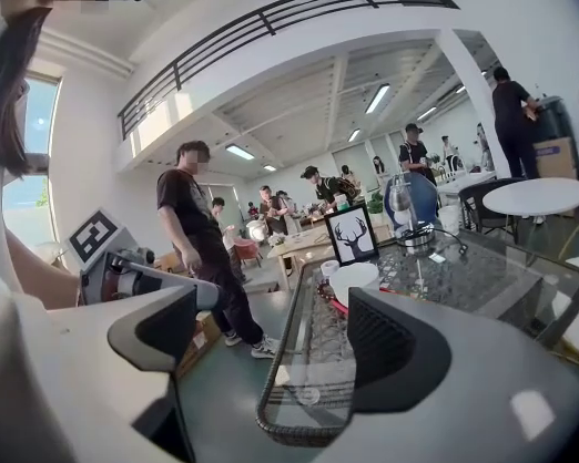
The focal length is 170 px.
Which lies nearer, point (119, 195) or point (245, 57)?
point (245, 57)

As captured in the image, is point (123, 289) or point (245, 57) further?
point (245, 57)

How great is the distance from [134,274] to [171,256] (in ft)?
9.999

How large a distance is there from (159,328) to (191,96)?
8.161 ft

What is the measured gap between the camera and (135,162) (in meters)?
1.920

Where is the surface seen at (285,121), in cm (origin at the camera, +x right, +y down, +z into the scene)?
(-4.4, -234.2, 311.5)

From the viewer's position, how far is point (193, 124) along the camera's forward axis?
213.3 centimetres

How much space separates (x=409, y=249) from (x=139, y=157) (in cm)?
328.7

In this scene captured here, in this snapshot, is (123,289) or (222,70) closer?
(123,289)

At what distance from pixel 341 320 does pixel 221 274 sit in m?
0.696

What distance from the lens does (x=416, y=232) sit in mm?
519

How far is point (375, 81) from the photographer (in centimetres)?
211.5

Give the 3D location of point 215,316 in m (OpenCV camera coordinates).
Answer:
(-0.545, 0.663, 1.160)

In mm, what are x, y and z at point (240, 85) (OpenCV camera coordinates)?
(-522, -1613, 1398)

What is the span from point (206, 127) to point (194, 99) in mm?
959

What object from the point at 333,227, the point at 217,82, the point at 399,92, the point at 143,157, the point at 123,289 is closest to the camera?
the point at 123,289

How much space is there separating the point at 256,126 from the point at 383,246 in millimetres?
2971

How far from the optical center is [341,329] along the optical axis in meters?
0.340

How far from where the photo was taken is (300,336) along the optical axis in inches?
14.08

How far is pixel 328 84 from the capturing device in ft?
7.130

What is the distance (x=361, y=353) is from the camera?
0.075 metres

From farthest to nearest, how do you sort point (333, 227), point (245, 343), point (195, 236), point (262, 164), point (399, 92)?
point (262, 164) → point (399, 92) → point (245, 343) → point (195, 236) → point (333, 227)

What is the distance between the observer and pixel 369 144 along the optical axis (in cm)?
447.9
